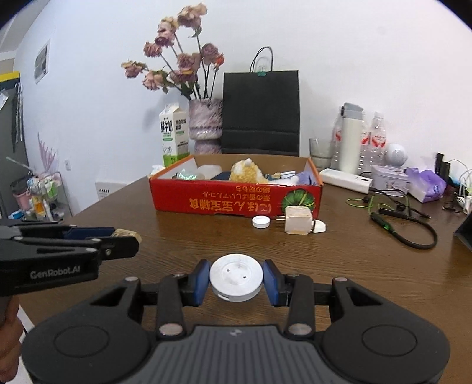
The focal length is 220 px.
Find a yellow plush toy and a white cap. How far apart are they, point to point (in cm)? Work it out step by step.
Yellow plush toy: pixel (246, 171), depth ≈ 37.2 cm
White cap: pixel (260, 221), depth ≈ 36.8 cm
Difference across the image ≈ 8.9 cm
Depth difference = 37.2 − 36.8 = 0.4 cm
Distance = √(difference across the image² + depth difference²) = √(8.9² + 0.4²) = 8.9 cm
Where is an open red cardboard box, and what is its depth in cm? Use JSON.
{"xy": [221, 201], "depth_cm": 39.4}
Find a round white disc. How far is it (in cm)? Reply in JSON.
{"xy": [236, 277], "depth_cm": 12.5}
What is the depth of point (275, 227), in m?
0.367
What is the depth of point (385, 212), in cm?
39.1
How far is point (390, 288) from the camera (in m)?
0.219
